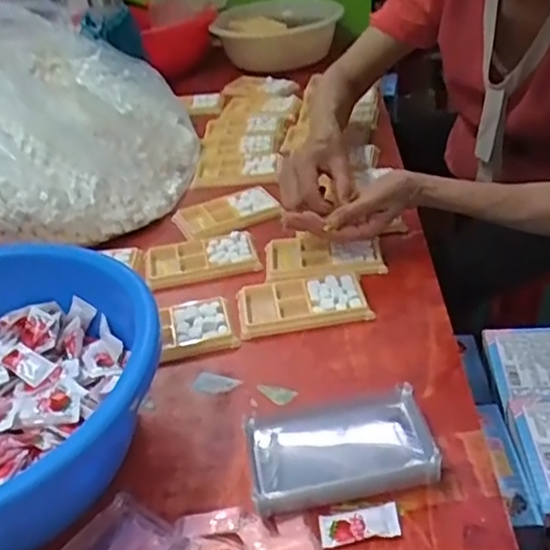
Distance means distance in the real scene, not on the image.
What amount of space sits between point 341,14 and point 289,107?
13.61 inches

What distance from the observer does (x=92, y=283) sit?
59.9 cm

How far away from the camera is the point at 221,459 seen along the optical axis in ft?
1.771

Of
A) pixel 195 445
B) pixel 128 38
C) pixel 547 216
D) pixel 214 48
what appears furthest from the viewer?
pixel 214 48

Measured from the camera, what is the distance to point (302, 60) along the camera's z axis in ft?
4.358

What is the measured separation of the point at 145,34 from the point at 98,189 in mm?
698

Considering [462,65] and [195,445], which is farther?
[462,65]

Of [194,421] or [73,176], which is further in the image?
[73,176]

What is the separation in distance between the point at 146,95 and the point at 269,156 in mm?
248

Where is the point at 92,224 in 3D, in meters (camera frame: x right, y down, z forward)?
(-0.229, -0.063, 0.809)

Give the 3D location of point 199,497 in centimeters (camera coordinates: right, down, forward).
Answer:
(-6.0, 17.5, 51.1)

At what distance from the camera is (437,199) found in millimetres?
745

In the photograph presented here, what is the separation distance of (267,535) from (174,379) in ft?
0.650

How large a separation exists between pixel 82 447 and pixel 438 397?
304mm

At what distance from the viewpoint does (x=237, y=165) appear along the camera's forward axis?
0.978 meters

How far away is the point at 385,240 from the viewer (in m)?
0.766

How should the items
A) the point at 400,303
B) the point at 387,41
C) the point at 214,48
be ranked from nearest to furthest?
1. the point at 400,303
2. the point at 387,41
3. the point at 214,48

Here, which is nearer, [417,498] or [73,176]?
[417,498]

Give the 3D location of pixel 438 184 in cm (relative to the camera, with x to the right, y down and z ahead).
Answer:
(18.6, -10.3, 72.7)

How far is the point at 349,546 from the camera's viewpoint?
46.1cm

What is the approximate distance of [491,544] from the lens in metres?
0.452

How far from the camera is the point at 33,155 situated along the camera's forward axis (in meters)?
0.842

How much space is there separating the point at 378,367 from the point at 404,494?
0.136 meters
